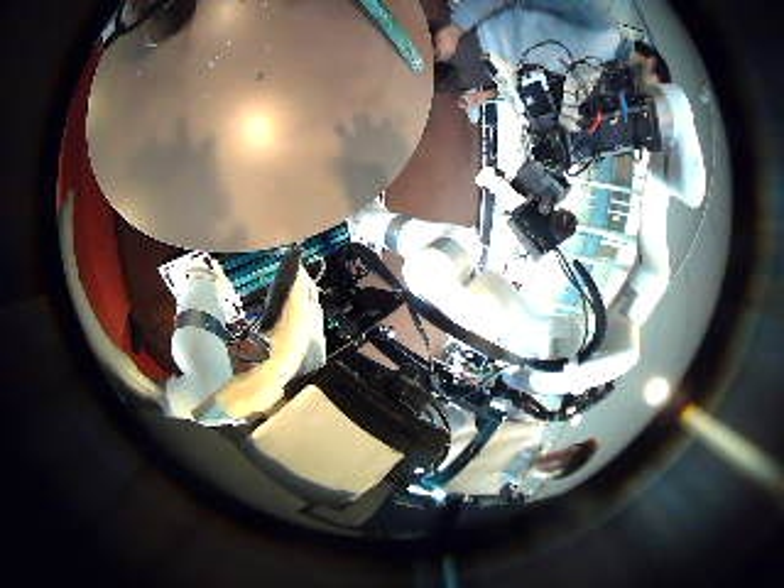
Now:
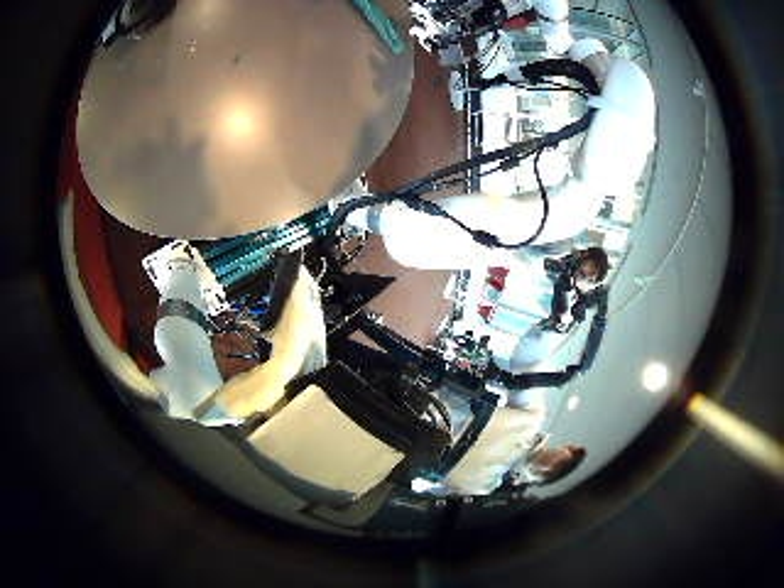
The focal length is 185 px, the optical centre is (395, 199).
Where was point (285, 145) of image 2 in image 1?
[306, 163]
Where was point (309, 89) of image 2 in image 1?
[331, 107]
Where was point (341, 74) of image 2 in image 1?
[362, 92]
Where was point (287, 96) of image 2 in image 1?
[309, 114]
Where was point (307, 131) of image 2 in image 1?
[328, 149]
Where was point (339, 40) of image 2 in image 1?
[359, 57]
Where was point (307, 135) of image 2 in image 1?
[328, 153]
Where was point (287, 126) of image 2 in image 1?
[309, 143]
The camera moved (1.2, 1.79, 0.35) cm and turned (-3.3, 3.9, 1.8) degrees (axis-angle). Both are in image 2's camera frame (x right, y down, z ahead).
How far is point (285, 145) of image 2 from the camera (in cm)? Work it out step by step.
Same point in image 1: (306, 163)
Lens distortion: too large to triangulate
Depth by eye ~ 29.3 cm
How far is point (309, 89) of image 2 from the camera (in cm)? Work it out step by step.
Same point in image 1: (331, 107)
Lens distortion: too large to triangulate
Depth by eye ~ 30.2 cm
